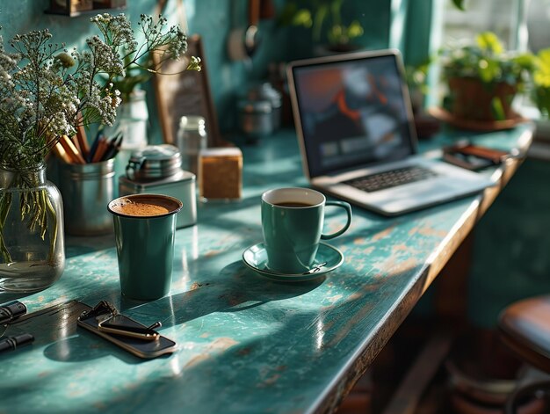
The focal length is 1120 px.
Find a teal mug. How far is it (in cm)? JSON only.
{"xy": [145, 243], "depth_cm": 145.6}
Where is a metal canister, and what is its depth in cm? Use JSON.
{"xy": [162, 179], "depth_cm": 168.9}
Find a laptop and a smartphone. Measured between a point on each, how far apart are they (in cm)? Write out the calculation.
Laptop: pixel (368, 134), depth ≈ 203.5 cm
Smartphone: pixel (126, 338), depth ≈ 138.0 cm
Gap in the image plane ≈ 45.8 cm
Depth gap = 203.5 - 138.0 = 65.5 cm
Distance = √(gap in the image plane² + depth gap²) = √(45.8² + 65.5²) = 79.9 cm
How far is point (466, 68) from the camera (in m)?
2.36
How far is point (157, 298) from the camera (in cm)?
148.7
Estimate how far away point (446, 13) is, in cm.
251.0
